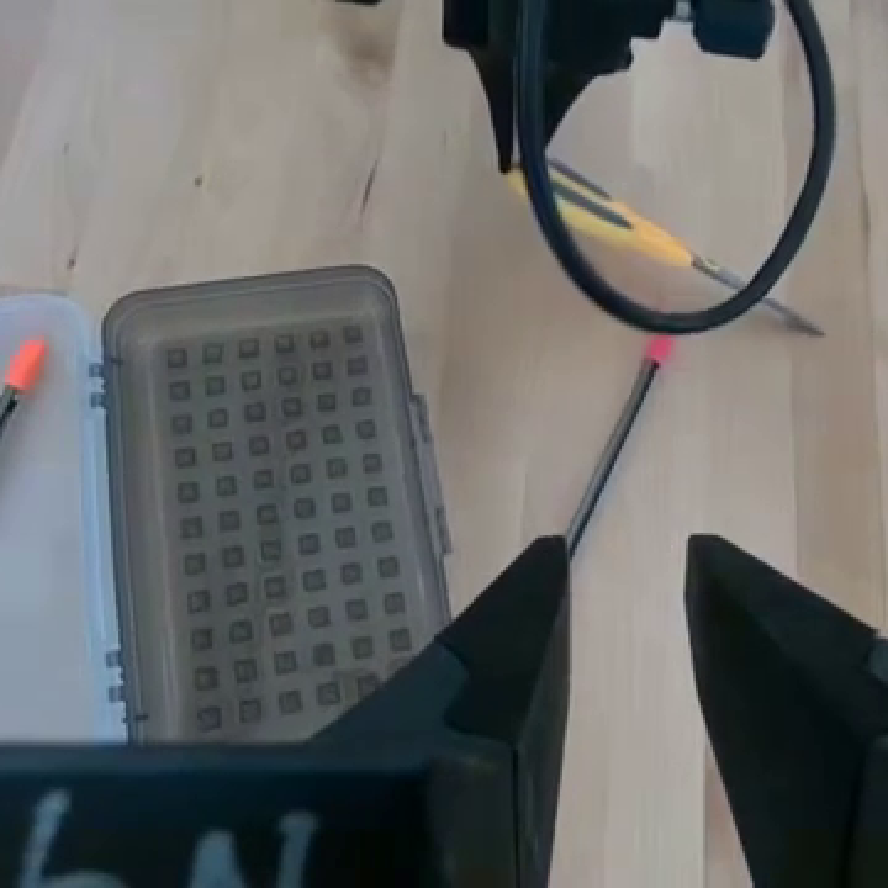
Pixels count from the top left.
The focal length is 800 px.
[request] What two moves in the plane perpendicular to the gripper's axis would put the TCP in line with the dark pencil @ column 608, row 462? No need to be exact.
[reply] Right 2cm, down 10cm
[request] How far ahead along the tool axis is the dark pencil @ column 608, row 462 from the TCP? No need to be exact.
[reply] 28cm
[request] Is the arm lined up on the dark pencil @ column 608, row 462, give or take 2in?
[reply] No
